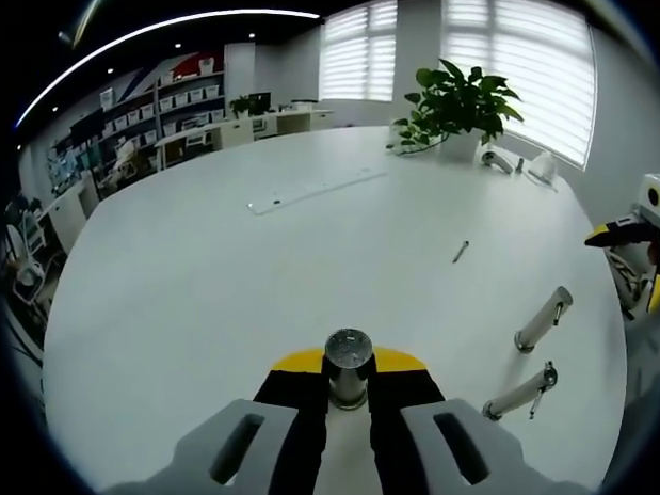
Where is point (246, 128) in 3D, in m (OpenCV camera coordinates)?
(-1.012, -1.414, 2.308)

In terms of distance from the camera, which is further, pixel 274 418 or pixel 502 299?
pixel 502 299

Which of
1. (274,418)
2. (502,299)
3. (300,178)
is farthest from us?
(300,178)

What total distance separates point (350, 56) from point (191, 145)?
3201 mm

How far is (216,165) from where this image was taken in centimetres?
55.3

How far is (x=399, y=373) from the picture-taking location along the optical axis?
8.1 centimetres

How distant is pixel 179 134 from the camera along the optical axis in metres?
2.146

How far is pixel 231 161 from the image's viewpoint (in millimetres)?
570

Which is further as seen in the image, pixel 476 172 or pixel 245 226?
pixel 476 172

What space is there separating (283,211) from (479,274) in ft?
0.882

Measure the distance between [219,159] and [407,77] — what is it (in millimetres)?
2691

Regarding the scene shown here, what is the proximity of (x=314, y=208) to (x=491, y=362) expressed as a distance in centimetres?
28.8

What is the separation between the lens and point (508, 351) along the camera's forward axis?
0.134 metres

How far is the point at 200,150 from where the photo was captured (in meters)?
3.484

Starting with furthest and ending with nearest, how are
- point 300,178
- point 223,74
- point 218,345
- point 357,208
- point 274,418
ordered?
1. point 223,74
2. point 300,178
3. point 357,208
4. point 218,345
5. point 274,418

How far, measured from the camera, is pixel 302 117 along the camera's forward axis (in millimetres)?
2839

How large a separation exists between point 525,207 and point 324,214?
46.6 centimetres

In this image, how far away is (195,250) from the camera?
0.815 ft

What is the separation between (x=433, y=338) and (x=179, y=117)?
16.853 feet

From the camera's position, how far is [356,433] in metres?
0.103

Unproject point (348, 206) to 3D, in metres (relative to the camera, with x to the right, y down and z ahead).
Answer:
(0.027, -0.061, 0.330)

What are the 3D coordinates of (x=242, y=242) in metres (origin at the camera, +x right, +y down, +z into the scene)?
(-0.106, -0.006, 0.259)

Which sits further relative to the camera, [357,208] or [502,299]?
[357,208]
